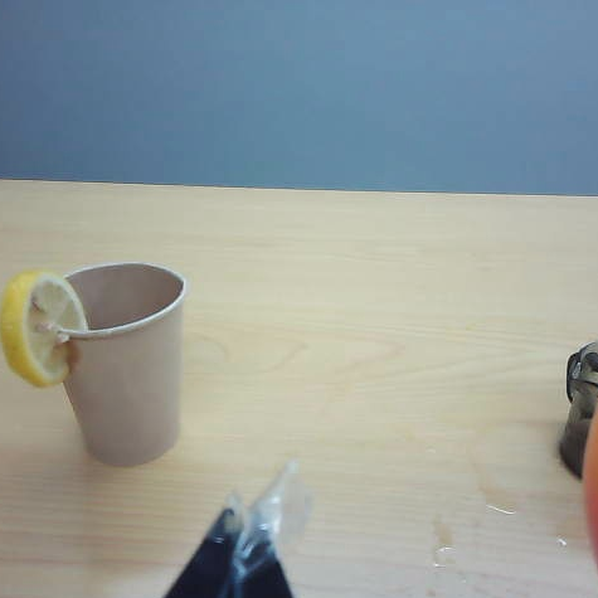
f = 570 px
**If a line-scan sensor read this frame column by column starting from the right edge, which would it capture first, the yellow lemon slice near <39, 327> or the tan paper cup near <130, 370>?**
the tan paper cup

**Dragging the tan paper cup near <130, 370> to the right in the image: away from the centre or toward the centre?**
toward the centre

